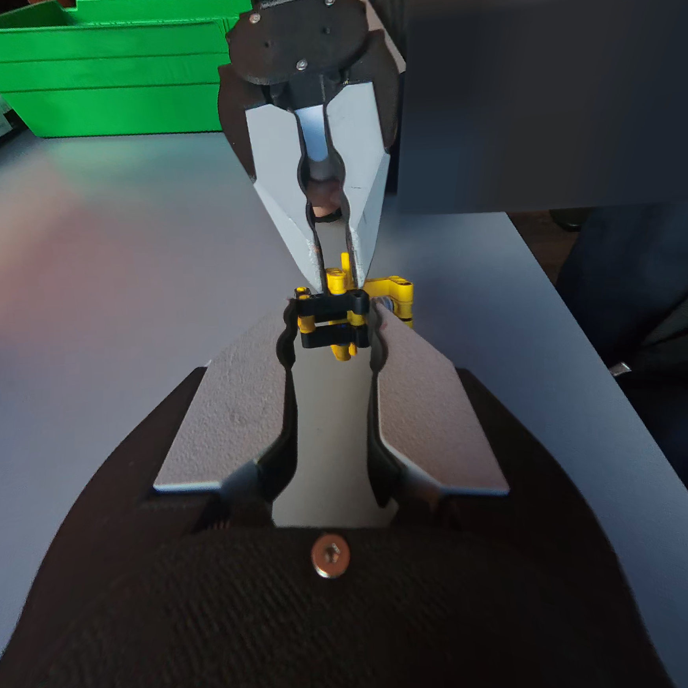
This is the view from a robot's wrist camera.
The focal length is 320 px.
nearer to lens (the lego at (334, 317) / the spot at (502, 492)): spot at (502, 492)
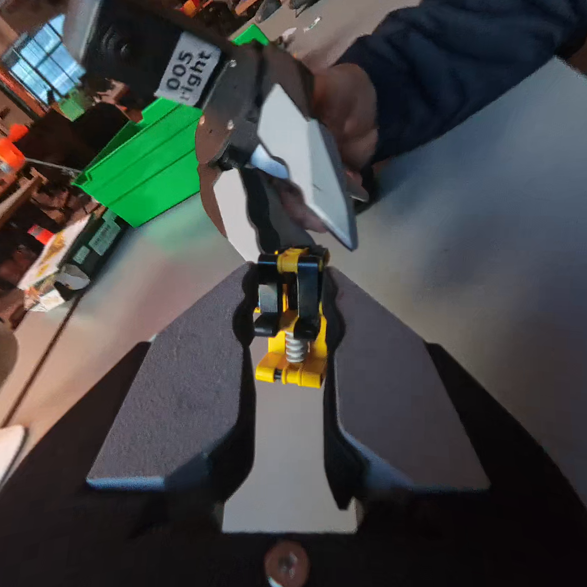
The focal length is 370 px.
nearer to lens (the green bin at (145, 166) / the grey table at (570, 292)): grey table
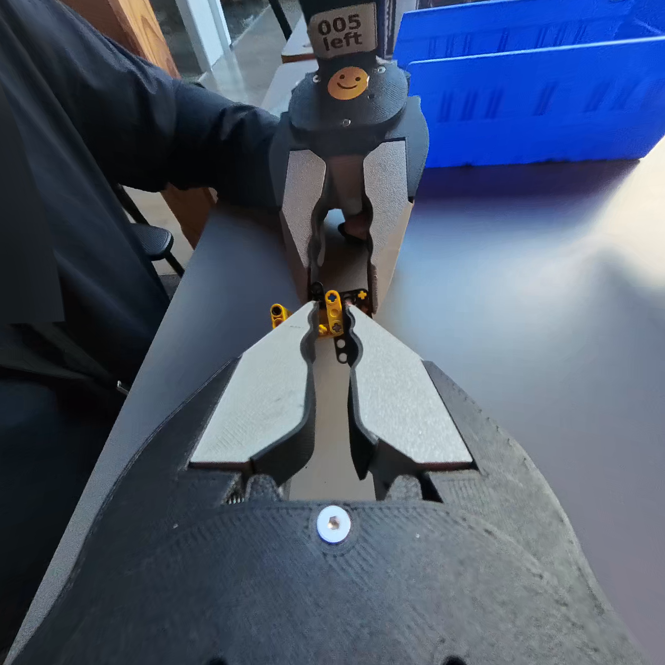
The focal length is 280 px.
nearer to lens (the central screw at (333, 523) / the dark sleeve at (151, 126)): central screw
